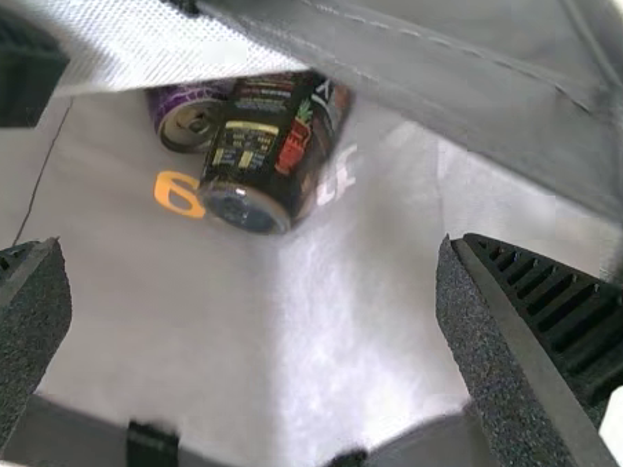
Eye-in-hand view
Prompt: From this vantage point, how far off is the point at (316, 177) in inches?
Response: 13.6

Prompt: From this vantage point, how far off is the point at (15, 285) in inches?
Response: 3.6

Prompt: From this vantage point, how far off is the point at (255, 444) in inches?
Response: 11.1

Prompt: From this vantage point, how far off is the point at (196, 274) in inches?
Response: 13.2

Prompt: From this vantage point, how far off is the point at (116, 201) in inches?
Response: 13.5

